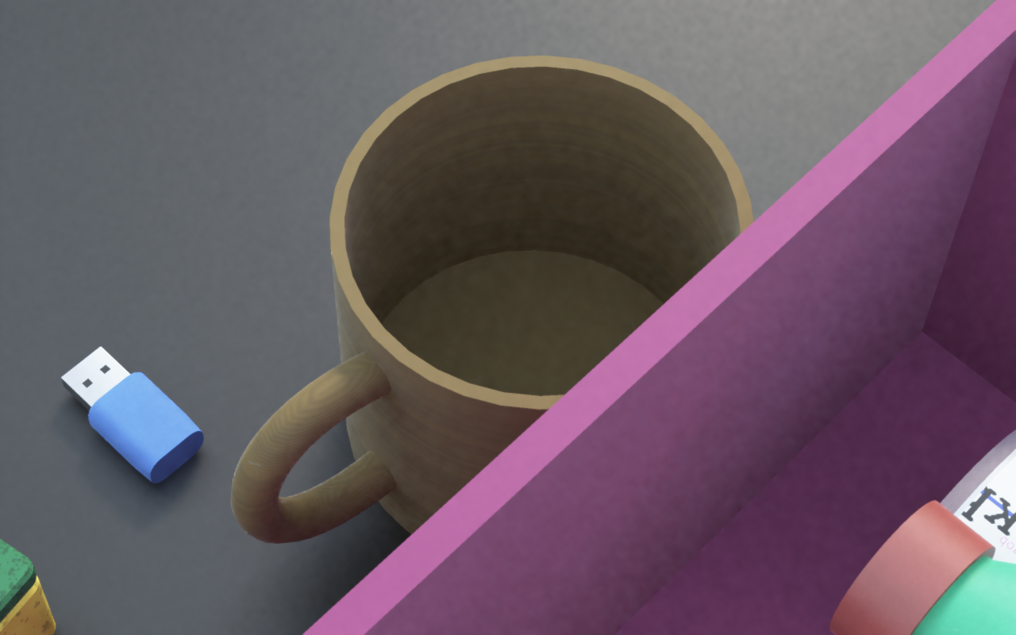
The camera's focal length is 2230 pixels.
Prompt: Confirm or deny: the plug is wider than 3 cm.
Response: no

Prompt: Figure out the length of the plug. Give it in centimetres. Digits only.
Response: 3.5

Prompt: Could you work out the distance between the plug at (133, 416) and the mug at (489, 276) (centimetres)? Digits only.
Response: 9.1

